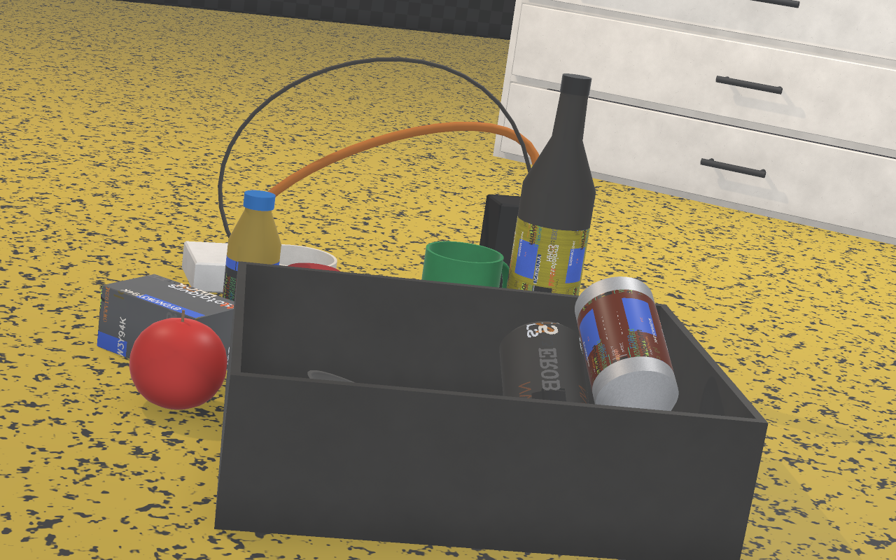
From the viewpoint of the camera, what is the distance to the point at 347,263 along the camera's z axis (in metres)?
1.84

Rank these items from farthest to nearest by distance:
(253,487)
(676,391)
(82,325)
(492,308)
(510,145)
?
(510,145) > (82,325) > (492,308) > (676,391) > (253,487)

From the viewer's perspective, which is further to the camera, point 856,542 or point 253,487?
point 856,542

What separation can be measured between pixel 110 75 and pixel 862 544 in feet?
6.89

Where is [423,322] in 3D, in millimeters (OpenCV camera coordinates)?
(-22, 39, 1366)

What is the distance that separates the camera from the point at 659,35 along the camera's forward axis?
8.187 ft

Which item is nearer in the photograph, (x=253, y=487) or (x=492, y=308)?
(x=253, y=487)

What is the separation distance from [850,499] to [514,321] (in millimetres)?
338

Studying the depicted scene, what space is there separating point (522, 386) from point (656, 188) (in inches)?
56.79

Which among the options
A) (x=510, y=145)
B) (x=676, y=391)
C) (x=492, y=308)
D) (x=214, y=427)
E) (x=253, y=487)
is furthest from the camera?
(x=510, y=145)

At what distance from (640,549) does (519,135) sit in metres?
0.73

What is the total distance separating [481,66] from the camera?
12.816 ft

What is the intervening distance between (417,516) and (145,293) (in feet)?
1.41

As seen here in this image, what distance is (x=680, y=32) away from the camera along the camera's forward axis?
2.48 metres

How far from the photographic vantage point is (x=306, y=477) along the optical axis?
108.0cm

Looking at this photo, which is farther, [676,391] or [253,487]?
[676,391]

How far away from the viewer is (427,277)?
1530mm

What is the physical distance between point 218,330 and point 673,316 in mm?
420

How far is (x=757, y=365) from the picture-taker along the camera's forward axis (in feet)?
5.45

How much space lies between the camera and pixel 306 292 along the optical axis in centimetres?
134.5

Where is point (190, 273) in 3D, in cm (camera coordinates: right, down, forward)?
(-28.8, -0.7, 165.7)

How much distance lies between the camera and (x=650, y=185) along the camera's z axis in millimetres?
2564

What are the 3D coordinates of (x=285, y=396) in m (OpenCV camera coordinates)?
(-0.116, 0.083, 1.061)
